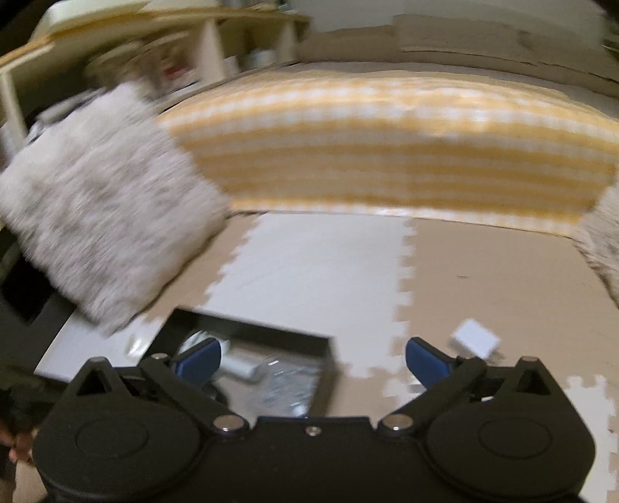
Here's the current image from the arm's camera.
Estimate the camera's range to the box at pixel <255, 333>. about 29.0 cm
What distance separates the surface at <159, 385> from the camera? about 6.7 cm
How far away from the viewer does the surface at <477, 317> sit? about 30.8 cm
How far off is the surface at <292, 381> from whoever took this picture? about 28.9 cm
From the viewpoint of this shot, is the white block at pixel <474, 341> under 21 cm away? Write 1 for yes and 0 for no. 0
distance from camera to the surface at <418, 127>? about 33.9 cm
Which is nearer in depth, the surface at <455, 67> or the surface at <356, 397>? the surface at <356, 397>
